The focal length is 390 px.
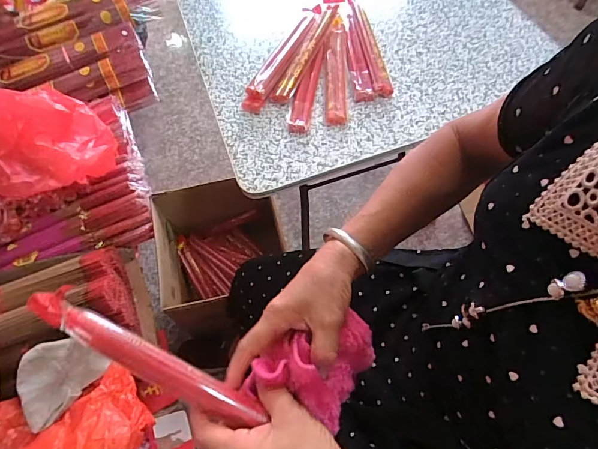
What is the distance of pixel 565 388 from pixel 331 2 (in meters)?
0.808

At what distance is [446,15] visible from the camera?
0.839m

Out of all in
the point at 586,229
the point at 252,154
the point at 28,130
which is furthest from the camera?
the point at 28,130

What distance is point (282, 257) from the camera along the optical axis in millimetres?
668

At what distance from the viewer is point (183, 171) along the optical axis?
142.8cm

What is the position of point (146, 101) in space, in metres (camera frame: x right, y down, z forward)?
(-0.527, -0.424, 1.333)

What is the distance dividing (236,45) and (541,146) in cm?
72.5

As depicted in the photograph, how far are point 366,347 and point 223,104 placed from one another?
0.565 meters

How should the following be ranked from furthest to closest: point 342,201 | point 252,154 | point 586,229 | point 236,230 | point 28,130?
point 342,201
point 236,230
point 28,130
point 252,154
point 586,229

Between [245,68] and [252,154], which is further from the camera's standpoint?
[245,68]

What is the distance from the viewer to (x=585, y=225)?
0.207 m

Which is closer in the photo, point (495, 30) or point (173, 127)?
point (495, 30)

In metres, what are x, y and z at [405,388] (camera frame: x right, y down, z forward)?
(0.124, 0.192, 0.452)

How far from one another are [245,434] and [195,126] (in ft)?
4.614

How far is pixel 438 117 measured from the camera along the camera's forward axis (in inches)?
27.35

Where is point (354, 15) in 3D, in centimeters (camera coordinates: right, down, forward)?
(11.5, -43.6, 80.4)

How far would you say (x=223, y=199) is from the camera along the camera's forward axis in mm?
1071

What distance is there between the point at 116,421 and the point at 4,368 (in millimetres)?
313

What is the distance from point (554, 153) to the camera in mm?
240

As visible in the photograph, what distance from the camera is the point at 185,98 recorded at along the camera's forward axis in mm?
1597

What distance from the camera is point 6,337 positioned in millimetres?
759

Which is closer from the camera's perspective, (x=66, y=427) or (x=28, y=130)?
(x=66, y=427)

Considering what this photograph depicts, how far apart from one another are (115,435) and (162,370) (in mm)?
510
